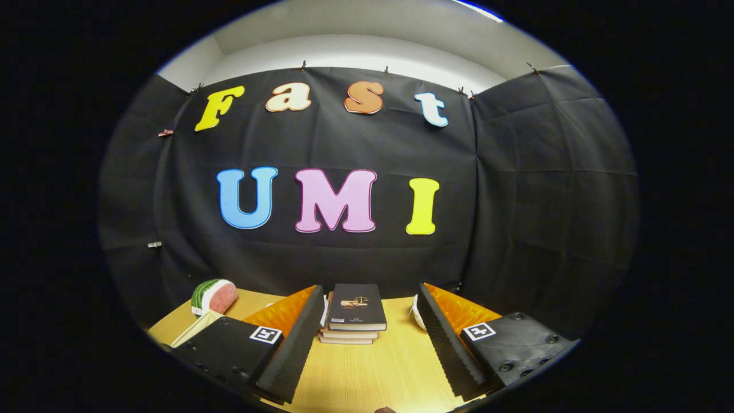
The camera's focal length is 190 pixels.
Of the point at (470,168) and the point at (243,177), the one sitting further away is the point at (470,168).
The camera is separated from the point at (262,187) by 30.6 in.
The estimated depth of the point at (463,236) from the camera is 40.6 in.
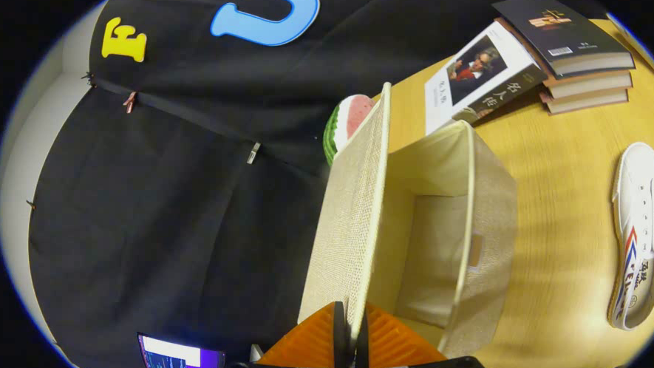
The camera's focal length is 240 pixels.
Of the box @ (457,240) and the point at (505,63), the one sitting further away is the box @ (457,240).
The camera is separated from the point at (499,257) by 8.0 in.
The estimated depth of the point at (186,164) from the camera is 38.3 in.
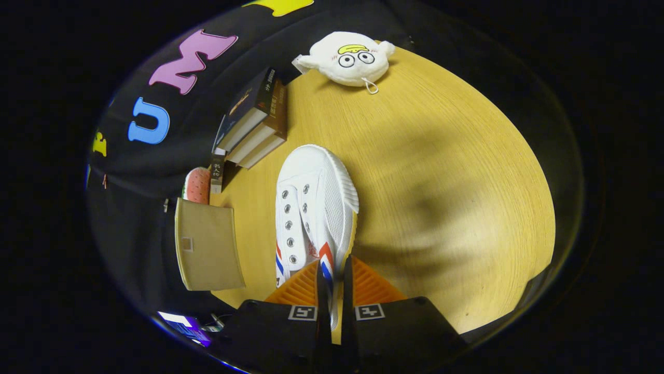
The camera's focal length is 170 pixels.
Of the tan box @ (207,248) and the round wooden table @ (446,171), the one sitting further away is the tan box.
The camera is separated from the point at (230,293) by 15.6 in.
The estimated depth of the white shoe @ (316,202) from the camera is 5.3 in.
